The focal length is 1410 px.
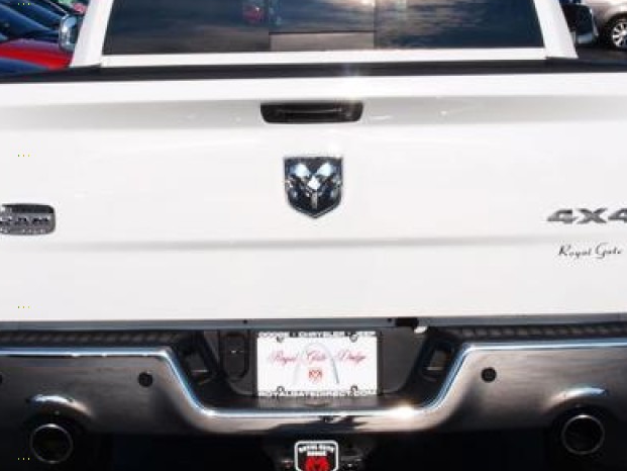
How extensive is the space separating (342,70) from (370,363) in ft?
2.67

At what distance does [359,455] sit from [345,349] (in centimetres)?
30

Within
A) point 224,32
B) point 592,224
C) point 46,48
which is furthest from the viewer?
point 46,48

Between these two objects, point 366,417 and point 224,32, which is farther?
point 224,32

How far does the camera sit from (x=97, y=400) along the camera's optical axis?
3.81m

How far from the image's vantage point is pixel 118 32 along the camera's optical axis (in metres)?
5.05

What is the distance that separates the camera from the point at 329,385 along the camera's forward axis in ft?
12.7

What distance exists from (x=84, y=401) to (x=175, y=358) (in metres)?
0.27

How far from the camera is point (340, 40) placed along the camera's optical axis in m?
4.97

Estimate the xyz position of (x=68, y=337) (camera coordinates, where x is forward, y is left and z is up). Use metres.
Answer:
(3.86, 0.67, -0.28)

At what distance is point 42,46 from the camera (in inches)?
643

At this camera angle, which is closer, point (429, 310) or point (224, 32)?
point (429, 310)

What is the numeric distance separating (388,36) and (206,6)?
2.18 feet

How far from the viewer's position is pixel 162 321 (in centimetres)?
385

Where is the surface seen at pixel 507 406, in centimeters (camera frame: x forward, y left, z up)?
(377, -52, -46)

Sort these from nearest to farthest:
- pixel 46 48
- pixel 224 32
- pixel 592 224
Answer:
pixel 592 224 < pixel 224 32 < pixel 46 48

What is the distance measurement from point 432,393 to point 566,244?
54 centimetres

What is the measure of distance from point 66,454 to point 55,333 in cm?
36

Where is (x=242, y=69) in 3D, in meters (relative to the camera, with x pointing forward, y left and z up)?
(4.06, 0.20, 0.48)

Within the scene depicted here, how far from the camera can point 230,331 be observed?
3874mm

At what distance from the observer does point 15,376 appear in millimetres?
3823

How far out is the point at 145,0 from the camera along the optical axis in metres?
5.08
